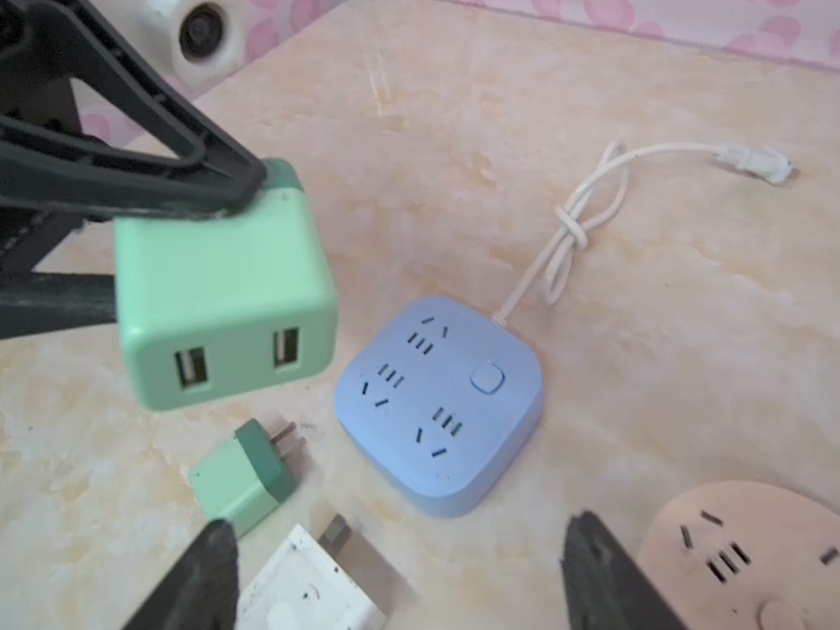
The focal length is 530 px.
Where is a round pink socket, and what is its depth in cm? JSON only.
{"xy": [794, 596], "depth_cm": 19.9}
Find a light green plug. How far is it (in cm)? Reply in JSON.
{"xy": [218, 296], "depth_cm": 9.8}
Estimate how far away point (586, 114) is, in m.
0.47
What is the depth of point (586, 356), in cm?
31.4
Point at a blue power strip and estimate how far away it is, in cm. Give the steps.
Pixel: (439, 403)
Edge pixels: (380, 471), (504, 328)
Size in the image = √((504 - 380)² + (471 - 328)²) = 189 px
Real size ≈ 9.9 cm
Depth = focal length × real size / size in the image = 530 × 9.9 / 189 = 27.8 cm
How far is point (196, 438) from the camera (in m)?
0.33
